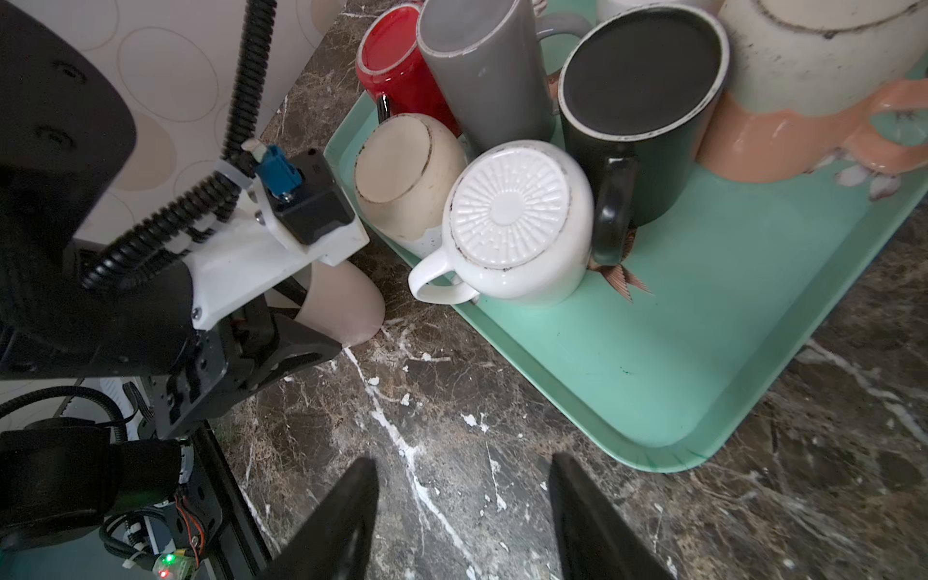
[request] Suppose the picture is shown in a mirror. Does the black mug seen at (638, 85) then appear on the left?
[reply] yes
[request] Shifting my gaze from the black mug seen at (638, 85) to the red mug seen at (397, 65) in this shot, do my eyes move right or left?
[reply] left
